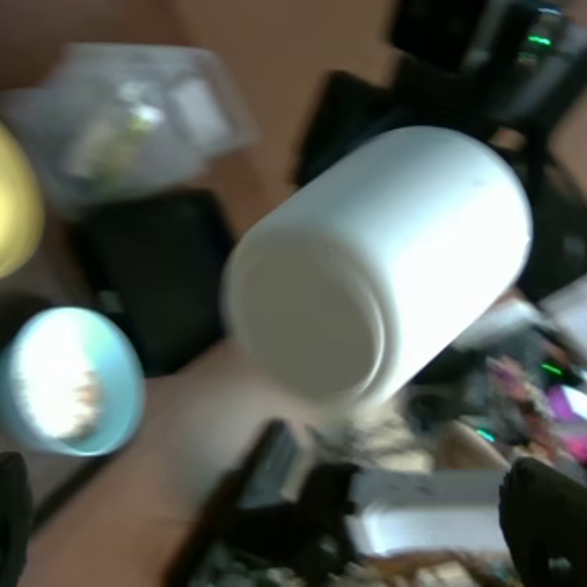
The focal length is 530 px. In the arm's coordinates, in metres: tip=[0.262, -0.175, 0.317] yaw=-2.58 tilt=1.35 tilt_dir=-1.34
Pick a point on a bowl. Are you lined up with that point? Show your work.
Bowl: pixel (70, 341)
Spot straight below the gripper: left of the image
Error right in the image ≈ 0.128 m
Error up in the image ≈ 0.223 m
Image right, in the arm's axes = (cos(yaw), sin(yaw)) = (cos(-2.58), sin(-2.58)) = (-0.846, -0.533)
Image up, in the arm's axes = (-sin(yaw), cos(yaw)) = (0.533, -0.846)
Move = error right * image right + error up * image up = 0.128 * (-0.846, -0.533) + 0.223 * (0.533, -0.846) = (0.011, -0.257) m
Target = tip + move = (0.262, -0.175) + (0.011, -0.257) = (0.273, -0.432) m
Length of the move = sqrt(0.011^2 + (-0.257)^2) = 0.257 m
Lined up (within 0.02 m)? 0.257 >= 0.02, so no
